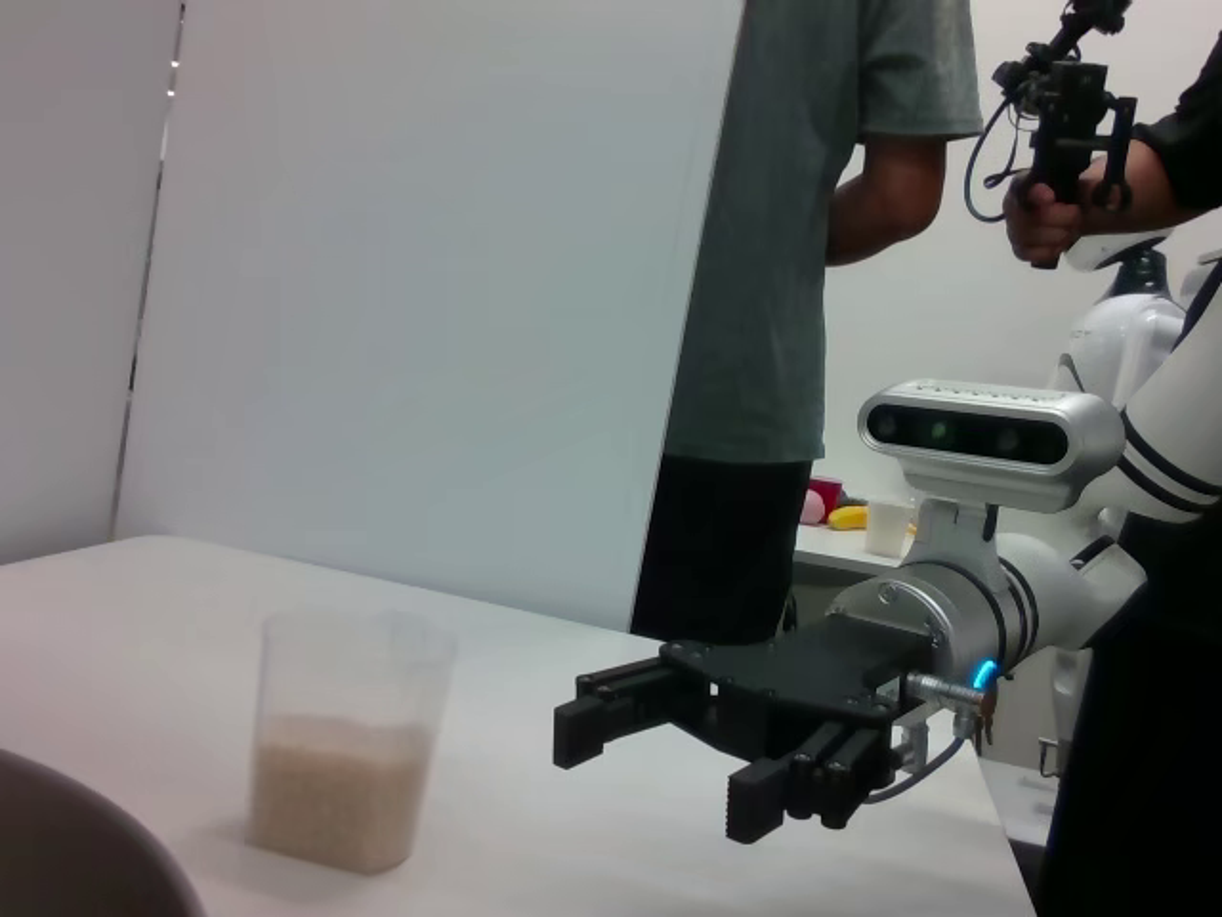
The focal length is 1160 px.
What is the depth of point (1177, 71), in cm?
216.1
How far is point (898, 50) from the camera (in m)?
0.873
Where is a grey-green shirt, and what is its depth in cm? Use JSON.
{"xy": [812, 287], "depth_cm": 94.0}
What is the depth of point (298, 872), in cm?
40.3
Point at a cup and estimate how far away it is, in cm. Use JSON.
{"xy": [348, 734], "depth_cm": 40.9}
